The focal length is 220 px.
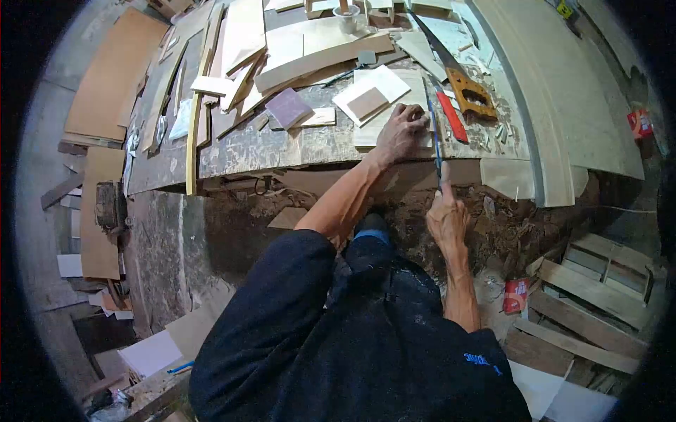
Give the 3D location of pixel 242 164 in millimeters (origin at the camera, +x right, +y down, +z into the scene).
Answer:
(-272, -119, 516)

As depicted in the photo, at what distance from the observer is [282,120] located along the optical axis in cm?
47.2

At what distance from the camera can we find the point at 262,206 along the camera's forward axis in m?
1.451

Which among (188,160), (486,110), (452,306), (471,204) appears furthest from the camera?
(471,204)

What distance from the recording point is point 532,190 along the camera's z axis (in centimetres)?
41.9

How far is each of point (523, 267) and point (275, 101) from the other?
1.798 meters

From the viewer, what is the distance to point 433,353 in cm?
25.9

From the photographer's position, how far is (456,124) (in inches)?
16.99

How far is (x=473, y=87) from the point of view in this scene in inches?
16.27

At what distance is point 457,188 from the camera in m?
1.188

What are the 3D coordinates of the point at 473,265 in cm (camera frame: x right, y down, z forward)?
(85.8, 37.4, 123.6)

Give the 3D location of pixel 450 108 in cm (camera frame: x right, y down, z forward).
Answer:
(25.0, -24.1, 43.3)

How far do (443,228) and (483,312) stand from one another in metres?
1.395

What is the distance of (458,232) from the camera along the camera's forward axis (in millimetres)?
347

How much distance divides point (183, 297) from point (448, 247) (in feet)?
8.427

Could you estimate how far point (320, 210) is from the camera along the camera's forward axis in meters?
0.314

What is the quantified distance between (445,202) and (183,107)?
0.875 m

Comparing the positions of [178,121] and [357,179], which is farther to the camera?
[178,121]

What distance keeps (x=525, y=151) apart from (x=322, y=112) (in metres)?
0.553

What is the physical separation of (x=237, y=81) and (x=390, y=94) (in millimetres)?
414

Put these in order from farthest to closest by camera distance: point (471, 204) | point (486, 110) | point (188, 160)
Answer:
point (471, 204)
point (188, 160)
point (486, 110)

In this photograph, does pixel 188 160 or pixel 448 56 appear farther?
pixel 188 160

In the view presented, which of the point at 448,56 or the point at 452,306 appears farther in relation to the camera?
the point at 448,56
